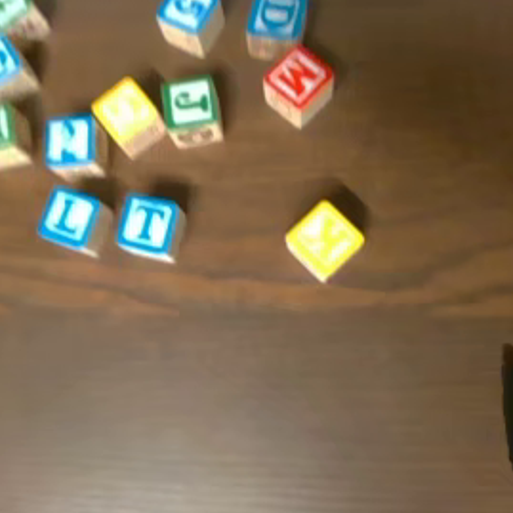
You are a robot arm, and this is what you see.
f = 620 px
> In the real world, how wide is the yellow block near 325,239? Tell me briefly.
About 1.3 in, judging by the image.
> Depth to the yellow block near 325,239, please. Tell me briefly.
Roughly 12.8 in.
